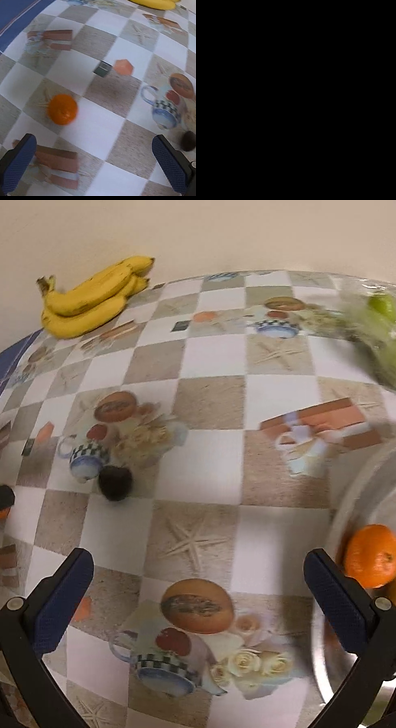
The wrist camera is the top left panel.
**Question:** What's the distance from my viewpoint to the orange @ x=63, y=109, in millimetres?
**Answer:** 153

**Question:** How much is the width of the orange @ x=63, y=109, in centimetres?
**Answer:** 3.7

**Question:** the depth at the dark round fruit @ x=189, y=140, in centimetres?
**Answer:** 14.5

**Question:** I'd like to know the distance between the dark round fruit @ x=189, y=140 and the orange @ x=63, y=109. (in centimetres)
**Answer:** 16.9

